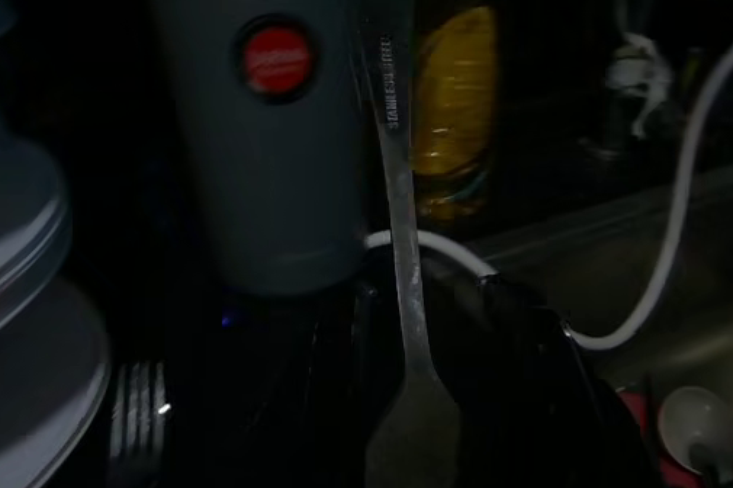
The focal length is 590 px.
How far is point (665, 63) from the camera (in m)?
0.512
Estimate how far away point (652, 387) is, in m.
0.576
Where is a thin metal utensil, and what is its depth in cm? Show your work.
Pixel: (140, 405)
Edges: (109, 461), (158, 466)
Span in pixels = sqrt((158 - 109)**2 + (466 - 461)**2) = 49 px
Actual span ~ 2.3 cm
Distance = focal length * actual span / span in pixels = 590 * 2.3 / 49 = 27.7 cm
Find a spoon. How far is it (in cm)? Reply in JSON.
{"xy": [695, 419], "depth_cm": 52.2}
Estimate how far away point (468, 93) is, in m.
0.455
